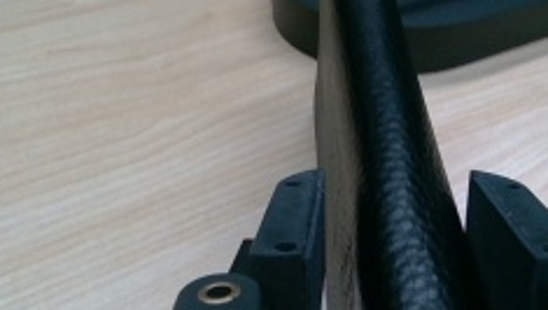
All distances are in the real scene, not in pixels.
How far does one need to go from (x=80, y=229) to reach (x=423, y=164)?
15.8cm

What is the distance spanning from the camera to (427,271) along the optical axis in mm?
76

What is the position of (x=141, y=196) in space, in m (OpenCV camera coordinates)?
(-0.055, 0.018, 0.222)

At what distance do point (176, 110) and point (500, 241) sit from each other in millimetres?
207

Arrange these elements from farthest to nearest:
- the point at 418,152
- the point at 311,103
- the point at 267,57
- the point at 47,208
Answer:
the point at 267,57 > the point at 311,103 > the point at 47,208 > the point at 418,152

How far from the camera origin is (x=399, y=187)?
9.1cm

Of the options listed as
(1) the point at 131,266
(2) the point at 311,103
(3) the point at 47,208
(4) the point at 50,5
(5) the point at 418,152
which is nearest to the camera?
(5) the point at 418,152

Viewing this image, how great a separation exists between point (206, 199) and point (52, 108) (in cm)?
10.6

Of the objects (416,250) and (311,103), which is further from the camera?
(311,103)

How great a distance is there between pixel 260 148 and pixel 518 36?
170 millimetres

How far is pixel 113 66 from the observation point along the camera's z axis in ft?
0.982

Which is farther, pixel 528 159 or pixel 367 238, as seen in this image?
pixel 528 159

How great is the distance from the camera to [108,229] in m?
0.210

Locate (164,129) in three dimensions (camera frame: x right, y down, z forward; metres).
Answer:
(-0.052, -0.012, 0.255)

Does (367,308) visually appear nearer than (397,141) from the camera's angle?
Yes

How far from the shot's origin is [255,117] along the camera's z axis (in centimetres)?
25.7

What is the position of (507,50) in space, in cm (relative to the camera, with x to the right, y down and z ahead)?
(13.8, -6.3, 28.7)

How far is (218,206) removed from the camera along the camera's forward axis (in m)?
0.215

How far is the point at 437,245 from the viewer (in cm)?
8.0

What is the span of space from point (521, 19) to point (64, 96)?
0.251 metres

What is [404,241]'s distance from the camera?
0.267 ft

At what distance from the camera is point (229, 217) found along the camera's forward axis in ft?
0.690

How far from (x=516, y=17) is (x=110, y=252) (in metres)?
0.240
